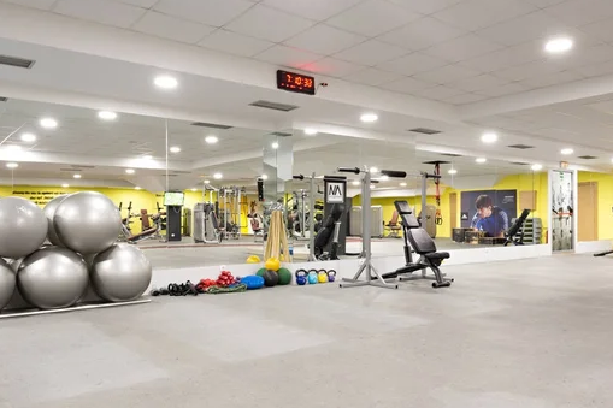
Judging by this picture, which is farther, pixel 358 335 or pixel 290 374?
pixel 358 335

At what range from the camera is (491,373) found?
112 inches

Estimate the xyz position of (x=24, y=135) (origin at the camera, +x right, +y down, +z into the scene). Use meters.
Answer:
(-3.86, -0.94, 6.57)

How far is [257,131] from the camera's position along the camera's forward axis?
713 centimetres

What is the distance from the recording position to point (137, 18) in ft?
13.3

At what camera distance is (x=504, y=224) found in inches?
463

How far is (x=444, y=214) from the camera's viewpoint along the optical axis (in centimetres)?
1191

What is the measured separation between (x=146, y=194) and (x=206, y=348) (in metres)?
3.81

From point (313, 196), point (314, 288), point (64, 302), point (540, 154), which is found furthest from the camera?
point (540, 154)

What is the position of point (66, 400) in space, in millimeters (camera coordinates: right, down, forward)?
(-1221, 1001, 2436)

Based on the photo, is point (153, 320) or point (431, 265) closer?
point (153, 320)

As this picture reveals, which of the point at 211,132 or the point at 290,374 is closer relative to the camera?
the point at 290,374

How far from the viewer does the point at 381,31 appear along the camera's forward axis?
442cm

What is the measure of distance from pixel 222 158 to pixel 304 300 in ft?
11.9

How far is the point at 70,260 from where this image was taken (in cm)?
466

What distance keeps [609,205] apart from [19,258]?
15.4 meters

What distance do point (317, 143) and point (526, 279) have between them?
370 cm

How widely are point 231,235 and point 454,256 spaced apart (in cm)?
444

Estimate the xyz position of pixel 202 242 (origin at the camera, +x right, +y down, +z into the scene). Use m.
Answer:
(-1.72, 0.64, 8.01)

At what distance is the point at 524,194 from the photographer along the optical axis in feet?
39.9

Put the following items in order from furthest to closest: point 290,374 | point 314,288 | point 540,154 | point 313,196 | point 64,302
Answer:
1. point 540,154
2. point 313,196
3. point 314,288
4. point 64,302
5. point 290,374

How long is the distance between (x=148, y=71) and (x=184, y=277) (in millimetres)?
2647

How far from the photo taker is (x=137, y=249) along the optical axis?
531 cm
